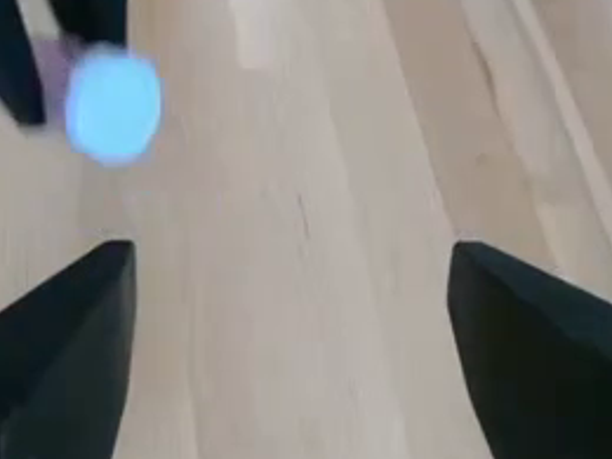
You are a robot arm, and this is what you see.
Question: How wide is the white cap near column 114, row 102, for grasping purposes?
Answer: The real-world width of the white cap near column 114, row 102 is close to 2.3 cm.

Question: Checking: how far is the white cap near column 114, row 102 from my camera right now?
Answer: The white cap near column 114, row 102 appears at a camera distance of 18.8 cm.

